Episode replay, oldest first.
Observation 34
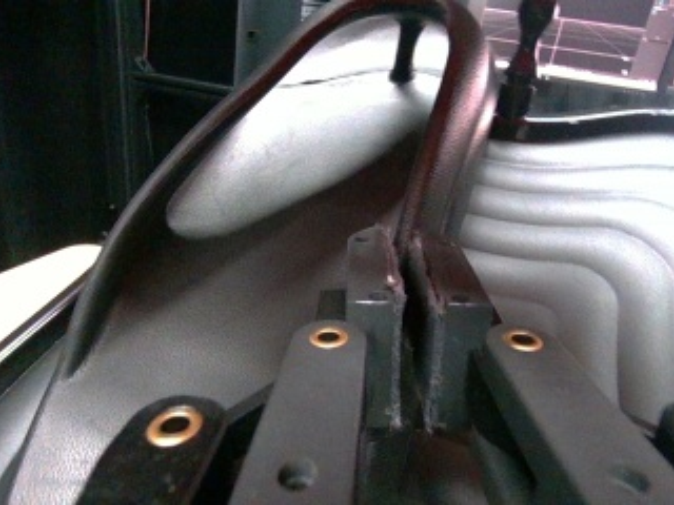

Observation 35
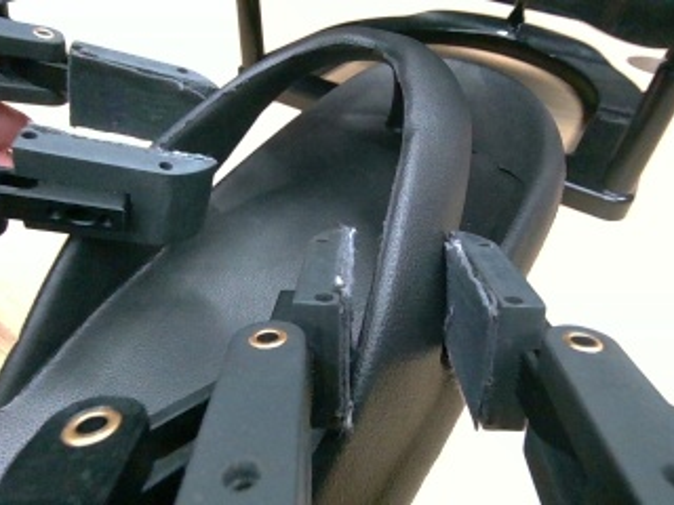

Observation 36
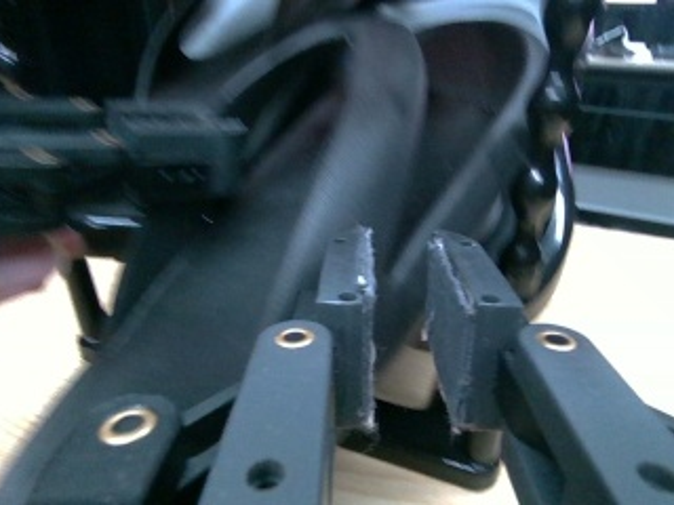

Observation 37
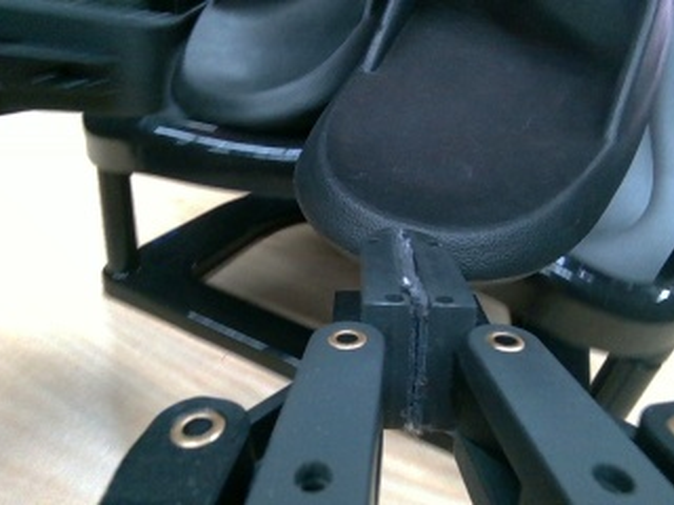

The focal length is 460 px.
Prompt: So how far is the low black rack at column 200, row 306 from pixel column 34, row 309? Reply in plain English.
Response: The segment joining the low black rack at column 200, row 306 and pixel column 34, row 309 has a length of 8.6 cm.

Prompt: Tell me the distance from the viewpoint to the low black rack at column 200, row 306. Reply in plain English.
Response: The distance between the lens and the low black rack at column 200, row 306 is 24.9 cm.

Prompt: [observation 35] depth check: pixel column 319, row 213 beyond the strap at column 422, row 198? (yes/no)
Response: Yes

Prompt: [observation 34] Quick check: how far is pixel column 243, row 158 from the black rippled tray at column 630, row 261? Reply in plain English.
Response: Measured in 3D, the distance from pixel column 243, row 158 to the black rippled tray at column 630, row 261 is 14.5 cm.

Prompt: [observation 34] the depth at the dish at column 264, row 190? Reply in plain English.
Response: The distance between the camera and the dish at column 264, row 190 comes out to 16.1 cm.

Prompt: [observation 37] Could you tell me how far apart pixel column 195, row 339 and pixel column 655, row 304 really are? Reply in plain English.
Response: The straight-line distance between pixel column 195, row 339 and pixel column 655, row 304 is 20.6 cm.

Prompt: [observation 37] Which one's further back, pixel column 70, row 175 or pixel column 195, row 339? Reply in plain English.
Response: In terms of distance to the camera, between pixel column 70, row 175 and pixel column 195, row 339 the larger belongs to pixel column 70, row 175.

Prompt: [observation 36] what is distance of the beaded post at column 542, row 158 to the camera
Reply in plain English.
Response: The distance between the lens and the beaded post at column 542, row 158 is 14.6 cm.

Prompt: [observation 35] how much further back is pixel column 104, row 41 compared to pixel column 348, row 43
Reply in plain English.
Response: Depth-wise, pixel column 104, row 41 exceeds pixel column 348, row 43 by 25.0 cm.

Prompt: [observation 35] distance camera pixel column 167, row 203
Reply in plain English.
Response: The depth of pixel column 167, row 203 is 10.7 cm.

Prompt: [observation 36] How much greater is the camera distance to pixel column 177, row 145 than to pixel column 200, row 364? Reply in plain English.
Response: Pixel column 177, row 145 is farther from the camera than pixel column 200, row 364 by 2.4 cm.

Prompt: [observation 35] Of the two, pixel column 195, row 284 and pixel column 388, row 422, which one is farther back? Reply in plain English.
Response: Between pixel column 388, row 422 and pixel column 195, row 284, the one that lies farther from the camera is pixel column 195, row 284.

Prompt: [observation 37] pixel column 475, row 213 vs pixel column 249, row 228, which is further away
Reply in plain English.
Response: Between pixel column 249, row 228 and pixel column 475, row 213, the one that lies farther from the camera is pixel column 249, row 228.

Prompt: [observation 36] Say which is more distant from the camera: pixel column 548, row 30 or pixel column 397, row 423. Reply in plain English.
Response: Of pixel column 548, row 30 and pixel column 397, row 423, the more remote from the camera is pixel column 397, row 423.

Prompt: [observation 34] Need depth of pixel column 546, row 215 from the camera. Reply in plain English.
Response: Seen from the camera, pixel column 546, row 215 lies at a depth of 17.9 cm.

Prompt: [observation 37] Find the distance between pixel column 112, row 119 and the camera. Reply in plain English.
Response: Pixel column 112, row 119 is at a depth of 19.2 cm.

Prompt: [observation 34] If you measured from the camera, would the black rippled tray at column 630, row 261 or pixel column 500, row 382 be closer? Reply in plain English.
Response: Looking at the black rippled tray at column 630, row 261 and pixel column 500, row 382, the camera sits closer to pixel column 500, row 382.

